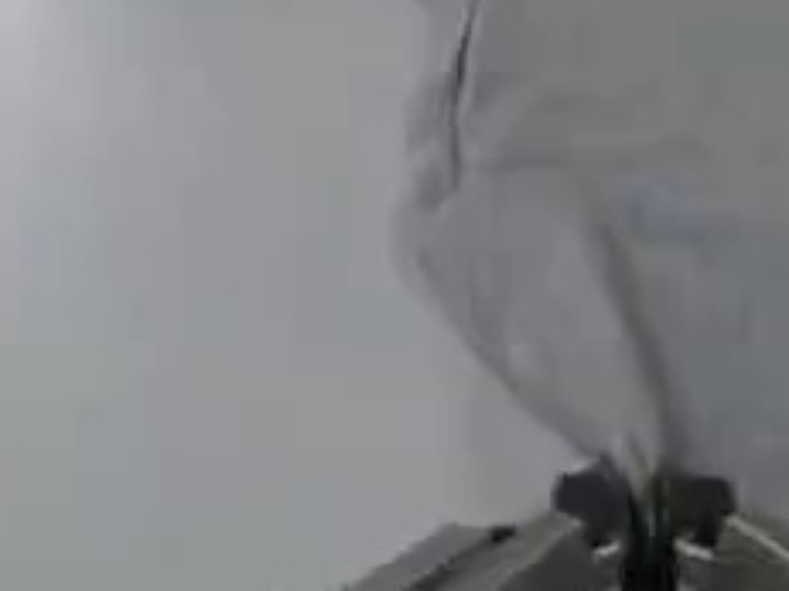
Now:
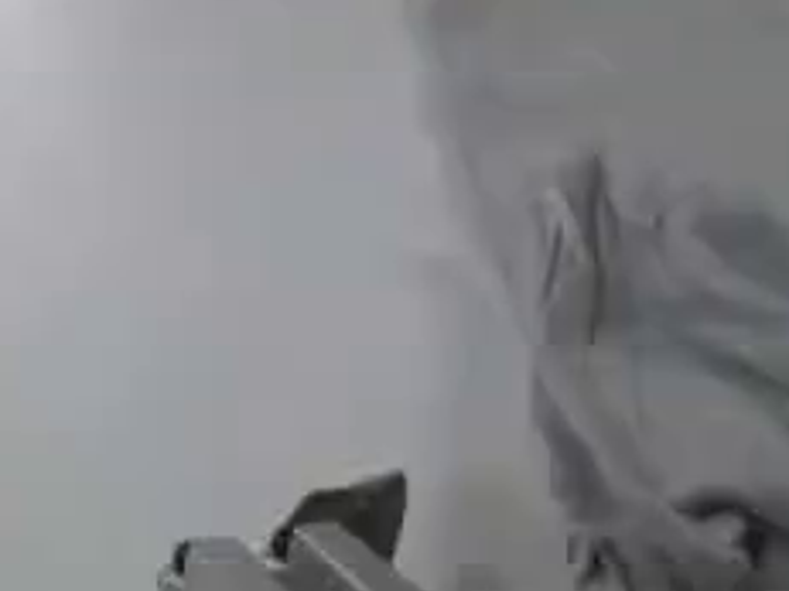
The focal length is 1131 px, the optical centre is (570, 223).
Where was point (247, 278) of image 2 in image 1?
[169, 87]
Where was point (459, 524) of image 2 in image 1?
[334, 272]
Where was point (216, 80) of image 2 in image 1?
out of view
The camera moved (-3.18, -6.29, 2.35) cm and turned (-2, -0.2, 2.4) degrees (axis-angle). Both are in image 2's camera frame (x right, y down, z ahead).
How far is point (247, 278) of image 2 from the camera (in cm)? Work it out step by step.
Match in image 1: (169, 87)
Lens distortion: small
Corrected for the turn = (169, 87) rotated by (2, 0.2, -2.4) degrees = (165, 64)
Parallax in y = 64 − 278 = -214 px
Pixels from centre = 64 − 223 = -159 px
Depth = (focal length × move down − pixels from centre × move ahead) ÷ parallax = (1131 × (-6.29) − (-159) × 2.35) ÷ (-214) = (-7113.99 − (-373.65)) ÷ (-214) = -6740.34 ÷ (-214) = 31.5 cm
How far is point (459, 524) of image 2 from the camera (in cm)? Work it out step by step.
Match in image 1: (334, 272)
Lens distortion: small
Corrected for the turn = (334, 272) rotated by (2, 0.2, -2.4) degrees = (340, 242)
Parallax in y = 242 − 524 = -282 px
Pixels from centre = 242 − 223 = 19 px
Depth = (focal length × move down − pixels from centre × move ahead) ÷ parallax = (1131 × (-6.29) − 19 × 2.35) ÷ (-282) = (-7113.99 − 44.65) ÷ (-282) = -7158.64 ÷ (-282) = 25.4 cm
